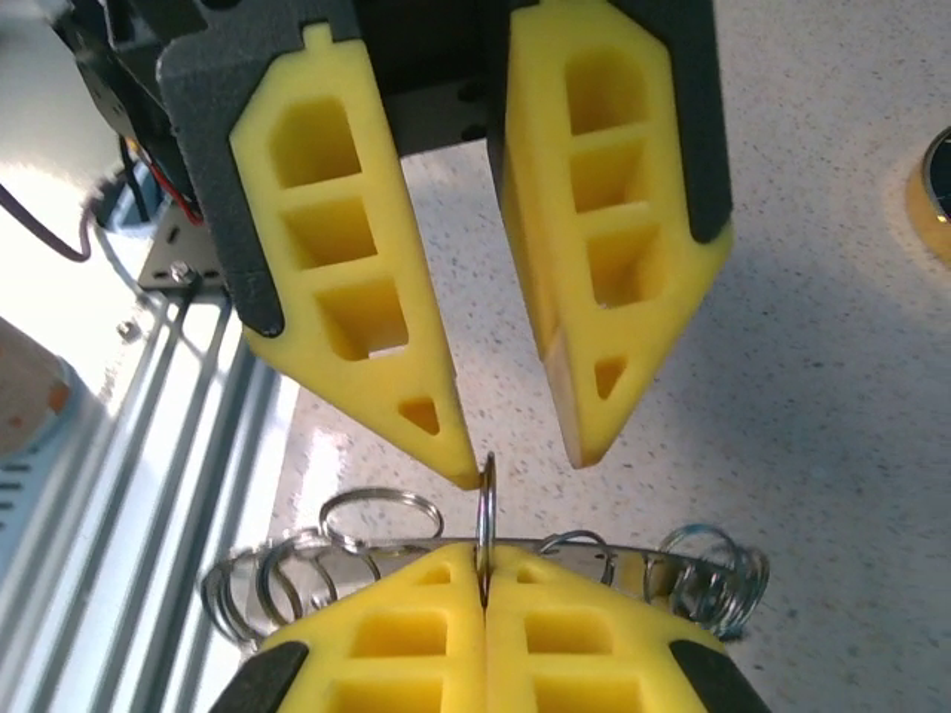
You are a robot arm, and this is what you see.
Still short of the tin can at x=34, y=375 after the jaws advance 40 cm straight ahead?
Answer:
nope
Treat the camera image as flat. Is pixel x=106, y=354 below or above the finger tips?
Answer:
above
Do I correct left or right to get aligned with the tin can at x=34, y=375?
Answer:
left
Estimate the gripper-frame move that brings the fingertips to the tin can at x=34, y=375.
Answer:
left 24.7 cm; down 7.5 cm; forward 21.2 cm
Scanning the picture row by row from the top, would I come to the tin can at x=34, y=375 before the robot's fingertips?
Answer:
yep
